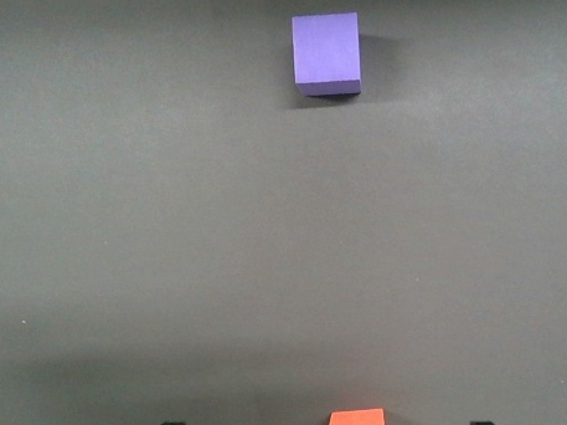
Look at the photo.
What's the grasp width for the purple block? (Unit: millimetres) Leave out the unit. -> 60
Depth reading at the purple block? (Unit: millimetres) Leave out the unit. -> 445
